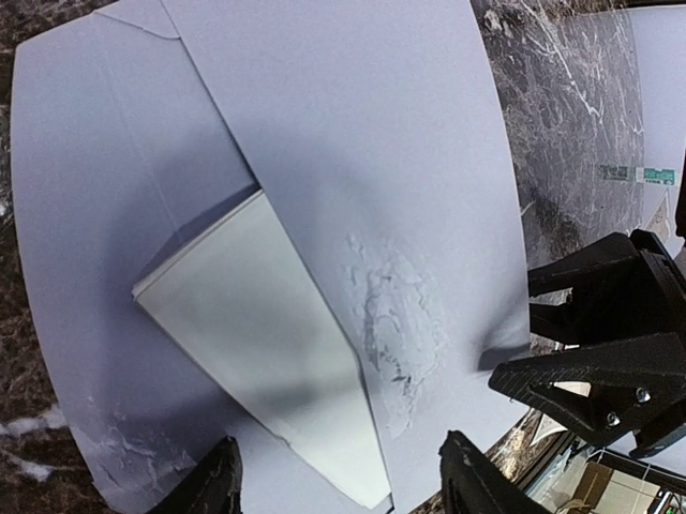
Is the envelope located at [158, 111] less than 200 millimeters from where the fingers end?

Yes

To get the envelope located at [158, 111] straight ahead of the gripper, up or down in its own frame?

Up

